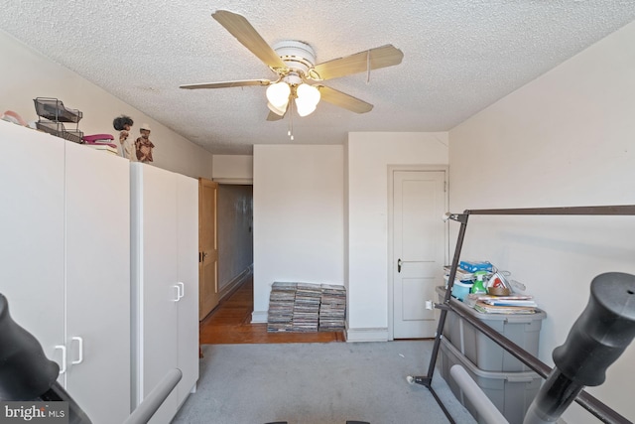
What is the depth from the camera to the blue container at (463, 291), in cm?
217.4
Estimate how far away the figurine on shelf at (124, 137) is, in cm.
178.0
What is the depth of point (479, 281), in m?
2.111
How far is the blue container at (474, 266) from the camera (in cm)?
228.3
